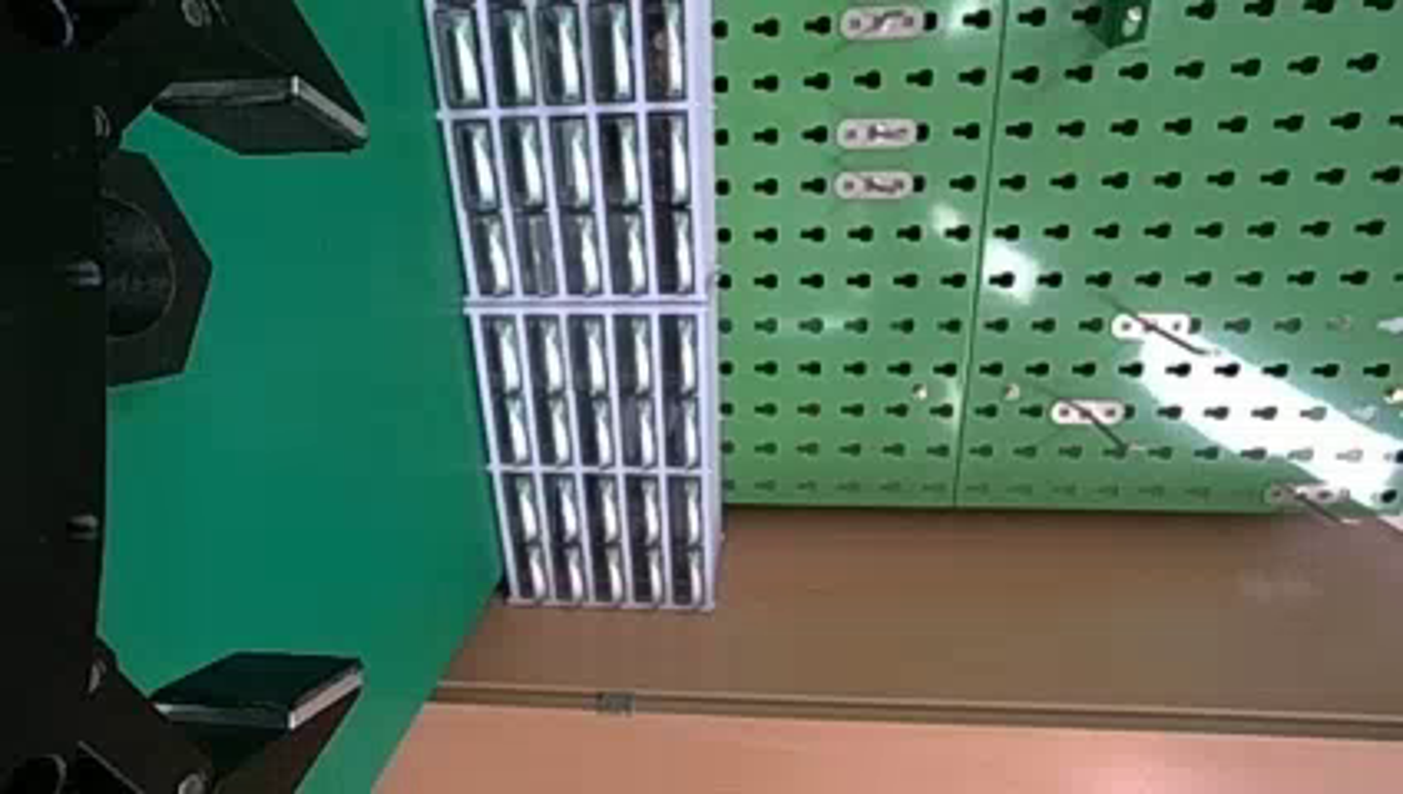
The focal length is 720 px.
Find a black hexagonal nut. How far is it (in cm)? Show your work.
Pixel: (153, 259)
Endpoints: (149, 165), (161, 376)
Span in pixels = √((161 - 149)² + (376 - 165)²) = 211 px
True span ≈ 8.2 cm
Distance from the camera = focal length · true span / span in pixels = 720 · 8.2 / 211 = 28.0 cm
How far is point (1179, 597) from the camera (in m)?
0.759
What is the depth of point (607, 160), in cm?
60.5
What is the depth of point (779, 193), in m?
0.745
